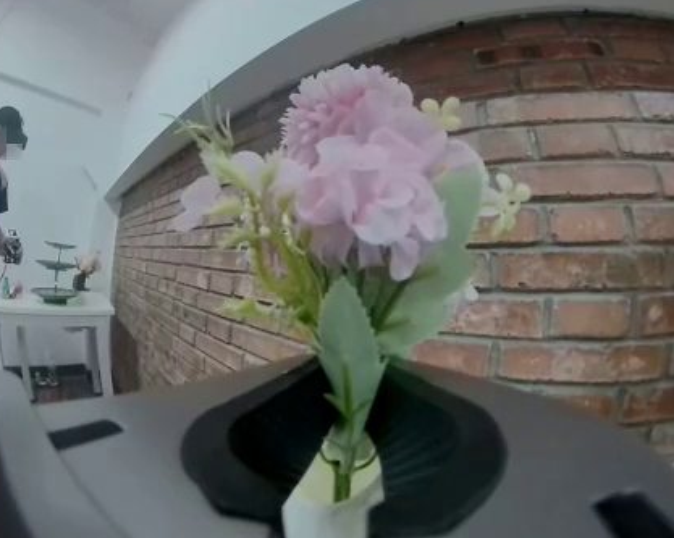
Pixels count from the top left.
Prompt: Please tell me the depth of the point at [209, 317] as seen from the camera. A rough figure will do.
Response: 25 inches or so.

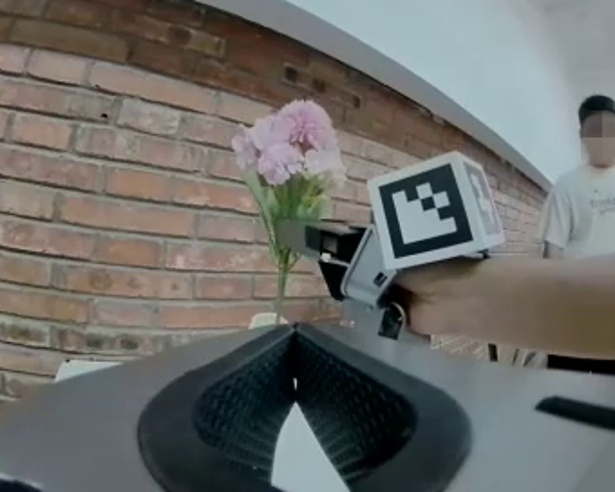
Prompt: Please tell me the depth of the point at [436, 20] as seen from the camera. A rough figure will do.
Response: 22 inches or so.

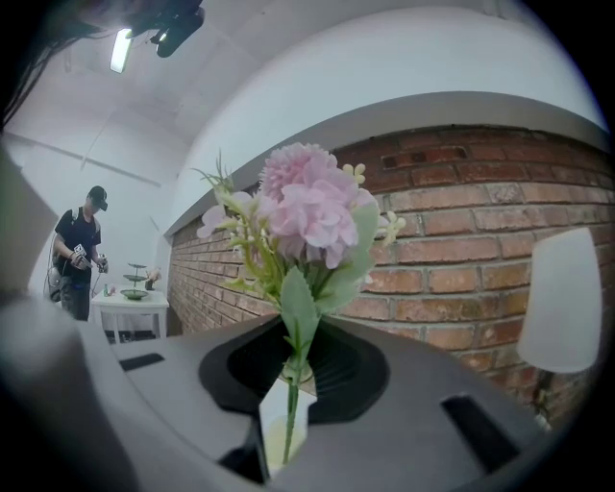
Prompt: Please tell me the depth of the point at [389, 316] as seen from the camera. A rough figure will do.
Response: 10 inches or so.

